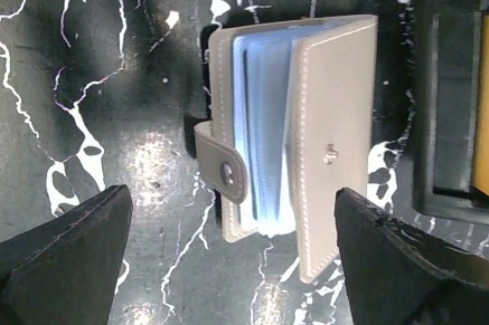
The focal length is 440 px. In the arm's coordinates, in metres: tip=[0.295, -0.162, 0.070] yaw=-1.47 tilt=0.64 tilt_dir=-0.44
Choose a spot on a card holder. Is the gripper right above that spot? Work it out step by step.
Card holder: at (331, 73)
Spot straight below the gripper: (184, 142)
Gap right in the image ~ 0.049 m
Gap up in the image ~ 0.036 m
Image right, in the arm's axes = (cos(yaw), sin(yaw)) = (cos(-1.47), sin(-1.47)) = (0.101, -0.995)
Image up, in the arm's axes = (-sin(yaw), cos(yaw)) = (0.995, 0.101)
Move = gap right * image right + gap up * image up = 0.049 * (0.101, -0.995) + 0.036 * (0.995, 0.101) = (0.041, -0.045) m
Goal = tip + move = (0.295, -0.162) + (0.041, -0.045) = (0.336, -0.207) m
Distance to move = sqrt(0.041**2 + (-0.045)**2) = 0.061 m
Lined up (within 0.02 m)? 0.061 >= 0.02, so no
